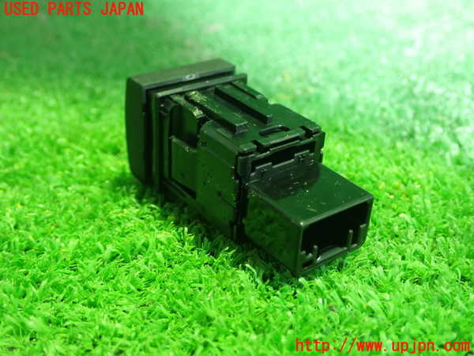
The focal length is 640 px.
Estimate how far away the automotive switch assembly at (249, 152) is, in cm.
14.7
